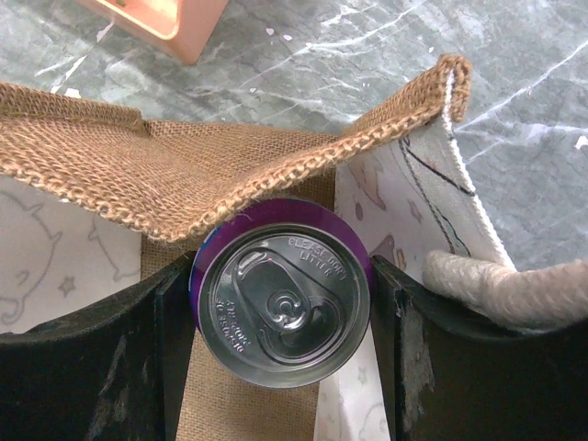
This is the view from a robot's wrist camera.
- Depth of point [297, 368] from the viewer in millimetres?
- 110 mm
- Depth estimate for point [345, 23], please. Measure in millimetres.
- 213 mm
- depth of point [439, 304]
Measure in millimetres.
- 91 mm
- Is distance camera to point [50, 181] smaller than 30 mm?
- No
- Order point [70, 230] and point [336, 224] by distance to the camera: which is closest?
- Point [336, 224]
